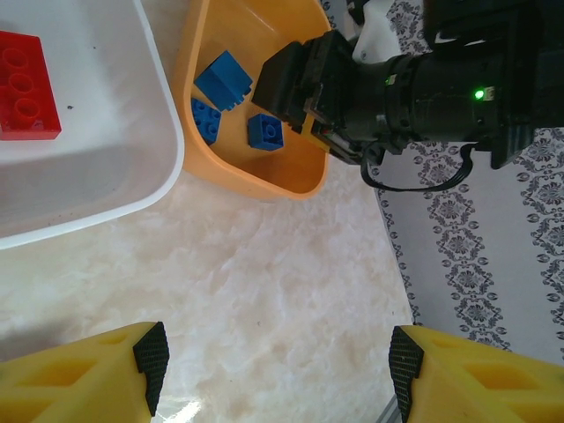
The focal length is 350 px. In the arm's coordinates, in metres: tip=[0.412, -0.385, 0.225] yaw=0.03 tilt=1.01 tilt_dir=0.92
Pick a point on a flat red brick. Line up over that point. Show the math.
Flat red brick: pixel (26, 84)
Going straight down, the gripper lands at: (67, 319)
Gap right in the picture ≈ -0.051 m
Gap up in the picture ≈ 0.145 m
Picture right, in the arm's axes = (cos(yaw), sin(yaw)) = (cos(0.03), sin(0.03)) = (1.000, 0.030)
Picture up, in the arm's axes = (-sin(yaw), cos(yaw)) = (-0.030, 1.000)
Move = gap right * picture right + gap up * picture up = -0.051 * (1.000, 0.030) + 0.145 * (-0.030, 1.000) = (-0.055, 0.143) m
Goal = tip + move = (0.412, -0.385) + (-0.055, 0.143) = (0.357, -0.242) m
Length of the move = sqrt((-0.055)^2 + 0.143^2) = 0.153 m
Lined up to begin with (within 0.02 m)? 0.153 >= 0.02, so no
